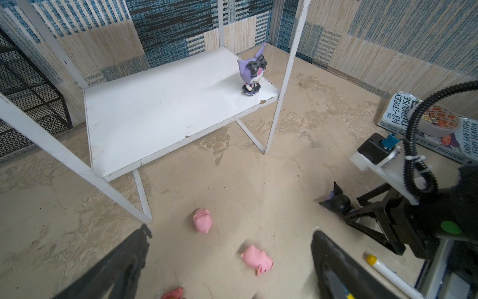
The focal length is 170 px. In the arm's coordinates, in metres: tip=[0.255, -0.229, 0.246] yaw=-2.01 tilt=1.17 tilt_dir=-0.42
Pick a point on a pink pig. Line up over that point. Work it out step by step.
Pink pig: at (254, 257)
Spot straight below the gripper: (233, 278)
Gap right in the picture: about 0.035 m
Gap up in the picture: about 0.023 m
Picture right, in the arm's axes = (cos(yaw), sin(yaw)) = (cos(-2.01), sin(-2.01)) = (-0.425, -0.905)
Picture up, in the arm's axes = (-sin(yaw), cos(yaw)) = (0.905, -0.425)
Move = gap right * picture right + gap up * picture up = 0.035 * (-0.425, -0.905) + 0.023 * (0.905, -0.425) = (0.006, -0.041) m
New position = tip + move = (0.255, -0.229) + (0.006, -0.041) = (0.261, -0.270) m
Distance to move = sqrt(0.006^2 + (-0.041)^2) = 0.041 m
Lined up before moving (within 0.02 m)? 0.041 >= 0.02, so no
